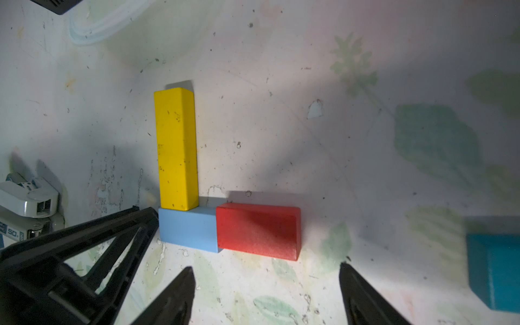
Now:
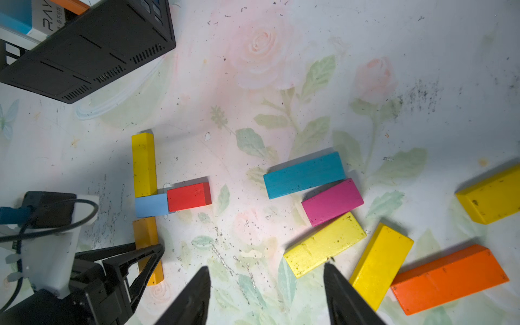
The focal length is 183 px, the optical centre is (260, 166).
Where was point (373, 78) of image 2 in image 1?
out of view
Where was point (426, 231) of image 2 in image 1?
out of view
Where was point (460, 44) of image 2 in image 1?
out of view
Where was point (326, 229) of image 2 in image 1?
out of view
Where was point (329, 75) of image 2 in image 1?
out of view
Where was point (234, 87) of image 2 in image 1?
out of view
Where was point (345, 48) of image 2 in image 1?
out of view
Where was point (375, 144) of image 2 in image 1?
out of view
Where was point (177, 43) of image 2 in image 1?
out of view
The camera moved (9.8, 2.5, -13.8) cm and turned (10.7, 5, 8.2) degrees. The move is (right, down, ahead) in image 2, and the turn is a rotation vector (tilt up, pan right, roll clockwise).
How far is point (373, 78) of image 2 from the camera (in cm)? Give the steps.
Same point in image 1: out of view, so can't triangulate
Estimated depth ≈ 20.8 cm
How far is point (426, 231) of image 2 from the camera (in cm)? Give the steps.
Same point in image 1: out of view, so can't triangulate
Estimated depth ≈ 18.7 cm
